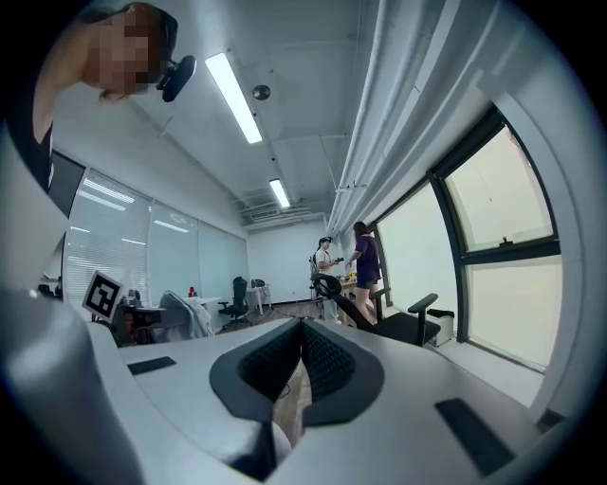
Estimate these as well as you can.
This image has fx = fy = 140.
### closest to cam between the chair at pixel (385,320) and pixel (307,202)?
The chair at pixel (385,320)

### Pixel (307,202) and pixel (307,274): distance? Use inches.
92.9 in

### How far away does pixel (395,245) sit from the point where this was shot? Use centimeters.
217.8 cm

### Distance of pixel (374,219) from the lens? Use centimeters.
258.4 cm

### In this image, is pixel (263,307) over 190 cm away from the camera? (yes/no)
Yes

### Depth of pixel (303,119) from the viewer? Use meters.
1.884 m

